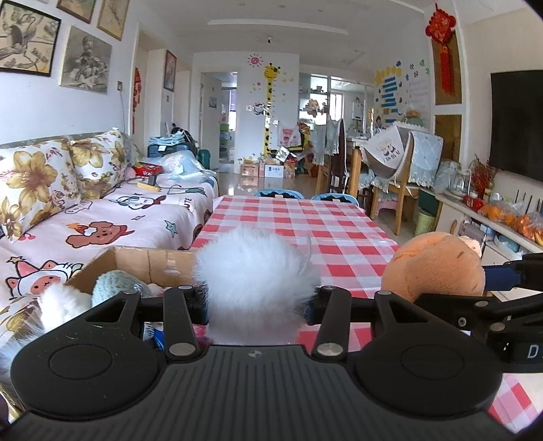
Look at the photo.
<question>closer one? the white fluffy ball at <254, 274> / the table at <305, 217></question>
<answer>the white fluffy ball</answer>
<question>Determine whether pixel <265, 255> is positioned farther from the camera than pixel <444, 185>.</question>
<answer>no</answer>
<question>How much distance separates the camera from pixel <321, 39>? [cm]</question>
<answer>273.6 centimeters</answer>
<question>what is distance of pixel <261, 61> to the camera
[cm]</question>
<answer>353.5 centimeters</answer>
<question>For this photo, is pixel <66, 247> or pixel <279, 300> closer to the camera?</question>
<answer>pixel <279, 300></answer>
<question>Looking at this photo, what's the depth of pixel <276, 37>? [cm]</question>
<answer>283.7 centimeters</answer>
<question>If you stretched a string from the table at <305, 217> straight to the white fluffy ball at <254, 274>, how long would it be? [cm]</question>
<answer>67.4 centimeters</answer>
